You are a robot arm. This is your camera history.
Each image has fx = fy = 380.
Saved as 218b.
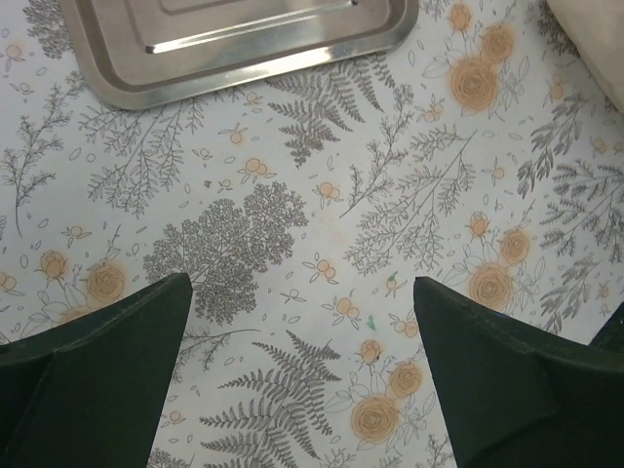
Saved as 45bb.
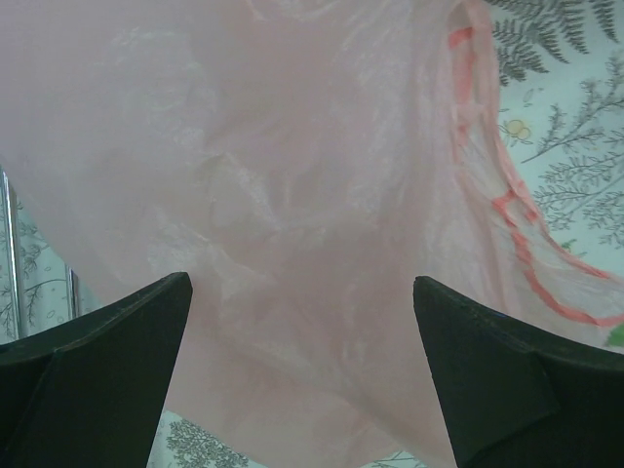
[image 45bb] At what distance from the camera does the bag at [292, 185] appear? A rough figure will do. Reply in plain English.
Its depth is about 25 cm.

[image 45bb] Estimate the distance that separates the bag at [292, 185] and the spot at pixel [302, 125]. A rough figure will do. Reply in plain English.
Somewhere around 4 cm.

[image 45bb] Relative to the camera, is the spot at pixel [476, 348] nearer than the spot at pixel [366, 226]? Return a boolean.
true

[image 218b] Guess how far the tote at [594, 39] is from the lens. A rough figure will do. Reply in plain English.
The camera is 28 cm from the tote at [594, 39].

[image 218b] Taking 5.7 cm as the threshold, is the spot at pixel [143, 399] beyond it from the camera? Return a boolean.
true

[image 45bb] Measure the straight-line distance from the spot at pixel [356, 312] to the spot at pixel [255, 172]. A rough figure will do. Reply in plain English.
Best guess: 11 cm.

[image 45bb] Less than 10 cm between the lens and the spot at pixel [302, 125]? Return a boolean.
false

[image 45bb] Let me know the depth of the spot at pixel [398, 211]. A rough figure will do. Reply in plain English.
Close to 25 cm.

